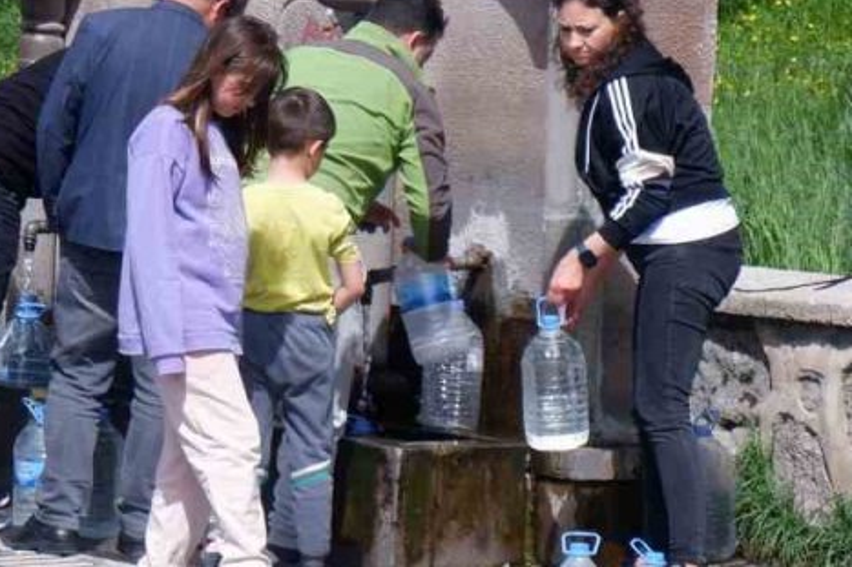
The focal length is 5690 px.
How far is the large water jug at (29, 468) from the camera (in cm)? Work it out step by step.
Edges: (29, 396), (26, 519)
Real span ≈ 37.1 cm
Apparent span = √((29 - 26)² + (519 - 396)²) = 123 px
Distance = focal length × real span / apparent span = 5690 × 37.1 / 123 = 1716.3 cm
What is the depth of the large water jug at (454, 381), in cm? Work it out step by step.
Edges: (473, 326), (464, 437)
Real span ≈ 32.8 cm
Apparent span = √((473 - 464)² + (437 - 326)²) = 111 px
Distance = focal length × real span / apparent span = 5690 × 32.8 / 111 = 1681.4 cm
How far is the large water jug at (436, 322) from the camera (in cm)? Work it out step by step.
Edges: (419, 264), (448, 362)
Real span ≈ 30.0 cm
Apparent span = √((448 - 419)² + (362 - 264)²) = 102 px
Distance = focal length × real span / apparent span = 5690 × 30.0 / 102 = 1673.5 cm
